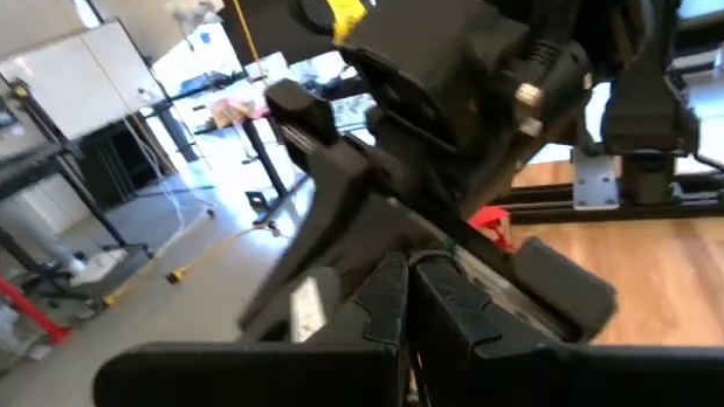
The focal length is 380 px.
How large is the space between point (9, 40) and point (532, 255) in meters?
4.70

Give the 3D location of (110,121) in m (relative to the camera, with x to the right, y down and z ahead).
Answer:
(-2.433, -0.797, 3.666)

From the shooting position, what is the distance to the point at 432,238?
5.44 inches

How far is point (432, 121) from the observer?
0.460 ft

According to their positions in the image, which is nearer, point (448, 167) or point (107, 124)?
point (448, 167)

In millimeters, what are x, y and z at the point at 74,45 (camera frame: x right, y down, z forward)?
(-2570, -1415, 3394)

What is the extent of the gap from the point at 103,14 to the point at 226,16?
4.587 feet

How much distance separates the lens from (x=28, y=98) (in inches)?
87.96

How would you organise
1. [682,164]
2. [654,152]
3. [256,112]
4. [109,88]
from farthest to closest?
[109,88] → [256,112] → [682,164] → [654,152]

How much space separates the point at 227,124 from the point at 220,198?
4.667ft

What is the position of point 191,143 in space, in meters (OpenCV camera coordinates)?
(-1.968, -0.693, 4.377)

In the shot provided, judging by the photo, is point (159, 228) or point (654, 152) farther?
point (159, 228)

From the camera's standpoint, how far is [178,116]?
4163 millimetres

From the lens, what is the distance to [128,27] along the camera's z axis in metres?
3.75

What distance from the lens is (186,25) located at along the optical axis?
357.0 centimetres

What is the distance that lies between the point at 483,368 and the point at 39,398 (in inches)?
104.88

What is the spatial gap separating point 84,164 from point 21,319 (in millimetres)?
1734

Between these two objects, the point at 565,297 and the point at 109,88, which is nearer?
the point at 565,297

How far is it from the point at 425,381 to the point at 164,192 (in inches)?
180.09

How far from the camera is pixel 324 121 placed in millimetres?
189

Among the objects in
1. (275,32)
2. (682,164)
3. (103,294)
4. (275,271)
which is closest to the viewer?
(275,271)

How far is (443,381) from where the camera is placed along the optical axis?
71 millimetres

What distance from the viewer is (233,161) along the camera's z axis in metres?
4.13
